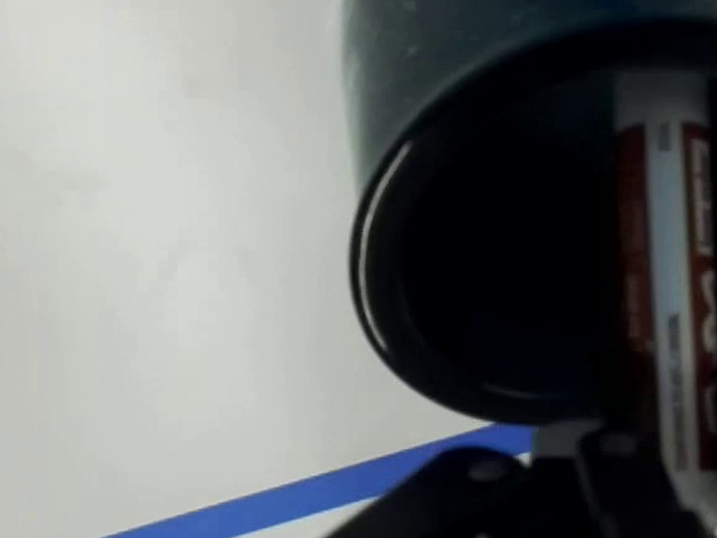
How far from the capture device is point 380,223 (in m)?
0.155

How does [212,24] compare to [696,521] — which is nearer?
[696,521]

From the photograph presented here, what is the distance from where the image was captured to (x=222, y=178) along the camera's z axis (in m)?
0.273

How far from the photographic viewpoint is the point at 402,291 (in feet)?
0.546

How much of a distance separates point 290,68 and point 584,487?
16.5 centimetres

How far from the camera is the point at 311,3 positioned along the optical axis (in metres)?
0.240

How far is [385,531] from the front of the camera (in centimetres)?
10.8

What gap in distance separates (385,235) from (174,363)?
0.179m

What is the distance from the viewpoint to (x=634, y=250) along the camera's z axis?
15.8cm

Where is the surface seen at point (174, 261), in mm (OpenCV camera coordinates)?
(-54, -2, 290)

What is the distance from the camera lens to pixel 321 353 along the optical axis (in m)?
0.322

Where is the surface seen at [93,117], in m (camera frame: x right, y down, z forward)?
(-0.068, -0.039, 0.257)

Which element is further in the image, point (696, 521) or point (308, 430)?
point (308, 430)

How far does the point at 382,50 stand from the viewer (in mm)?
178

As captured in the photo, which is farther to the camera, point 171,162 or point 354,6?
point 171,162

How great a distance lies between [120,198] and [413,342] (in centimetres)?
13.1

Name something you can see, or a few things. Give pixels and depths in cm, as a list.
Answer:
- red-labelled marker (673, 252): 15.4 cm

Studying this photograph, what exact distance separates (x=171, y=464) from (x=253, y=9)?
0.182m
